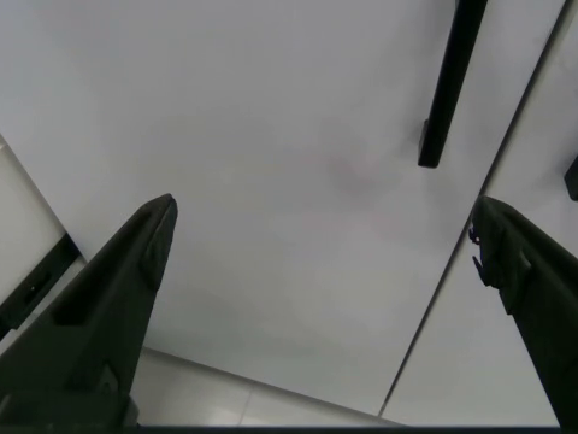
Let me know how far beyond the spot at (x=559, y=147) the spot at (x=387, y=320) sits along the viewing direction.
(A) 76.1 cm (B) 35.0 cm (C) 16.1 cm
(C)
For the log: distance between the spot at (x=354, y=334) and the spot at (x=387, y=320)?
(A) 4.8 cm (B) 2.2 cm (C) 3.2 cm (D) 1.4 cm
(A)
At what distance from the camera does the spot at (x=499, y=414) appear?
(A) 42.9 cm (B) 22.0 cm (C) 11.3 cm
(A)
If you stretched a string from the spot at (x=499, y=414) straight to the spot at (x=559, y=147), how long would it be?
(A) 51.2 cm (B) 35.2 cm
(B)
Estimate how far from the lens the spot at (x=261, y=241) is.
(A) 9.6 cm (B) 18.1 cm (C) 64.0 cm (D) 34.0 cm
(D)
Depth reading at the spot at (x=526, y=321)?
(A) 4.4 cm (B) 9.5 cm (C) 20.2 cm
(B)
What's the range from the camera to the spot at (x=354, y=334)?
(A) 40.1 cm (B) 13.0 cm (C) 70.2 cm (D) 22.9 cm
(A)
